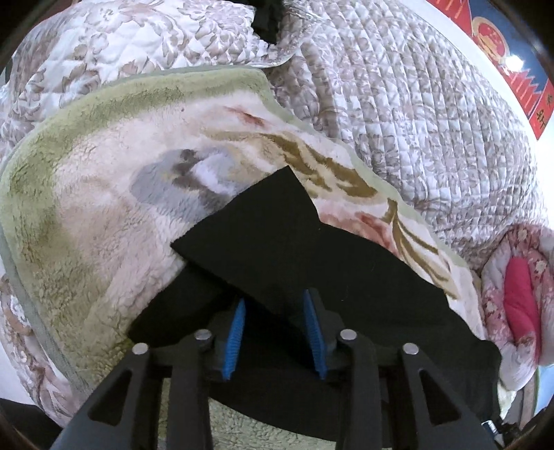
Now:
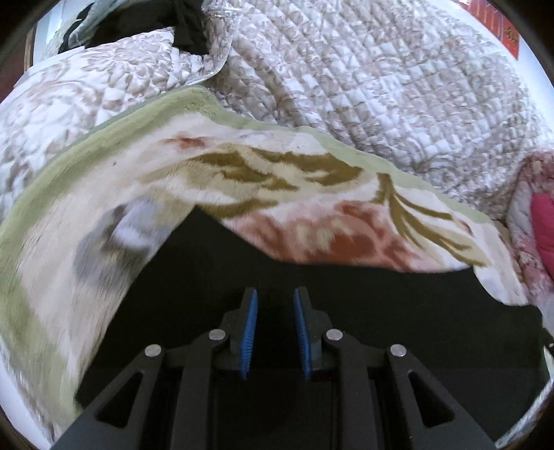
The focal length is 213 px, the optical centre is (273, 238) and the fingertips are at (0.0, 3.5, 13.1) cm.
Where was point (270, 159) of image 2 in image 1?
[316, 158]
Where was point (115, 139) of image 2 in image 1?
[190, 87]
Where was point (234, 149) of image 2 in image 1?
[294, 140]
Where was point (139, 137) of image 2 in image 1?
[206, 95]
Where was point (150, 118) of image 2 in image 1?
[220, 82]
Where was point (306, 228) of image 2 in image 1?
[334, 223]
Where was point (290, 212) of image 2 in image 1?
[324, 206]
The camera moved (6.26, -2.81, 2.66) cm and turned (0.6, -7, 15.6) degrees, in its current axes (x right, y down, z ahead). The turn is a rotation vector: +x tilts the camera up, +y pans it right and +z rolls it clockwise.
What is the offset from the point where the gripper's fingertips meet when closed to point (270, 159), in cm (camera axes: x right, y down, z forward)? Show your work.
Same point in image 1: (316, 158)
Lens distortion: small
Corrected for the turn = (316, 158) rotated by (-0.6, 7, -15.6) degrees = (320, 146)
Disparity in x = 320 − 270 = 50 px
Pixels from centre = 320 − 273 = 47 px
Depth = (focal length × move right − pixels from centre × move ahead) ÷ disparity = (213 × 6.26 − 47 × 2.66) ÷ 50 = (1333.38 − 125.02) ÷ 50 = 1208.36 ÷ 50 = 24.2 cm
Right of the camera ≈ -0.4 cm
Down from the camera ≈ -9.4 cm
Offset = (right, down, depth) − fingertips = (-0.4, -9.4, 24.2) − (0.0, 3.5, 13.1) = (-0.4, -12.9, 11.1) cm
Is that point where the fingertips would close? no
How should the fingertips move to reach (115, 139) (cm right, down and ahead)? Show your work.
Same point in image 1: (190, 87)
Lens distortion: too large to triangulate
Depth ≈ 16.8 cm
Right of the camera ≈ -17.6 cm
Down from the camera ≈ -10.9 cm
Offset = (right, down, depth) − fingertips = (-17.6, -10.9, 16.8) − (0.0, 3.5, 13.1) = (-17.6, -14.4, 3.7) cm
Is that point where the fingertips would close? no
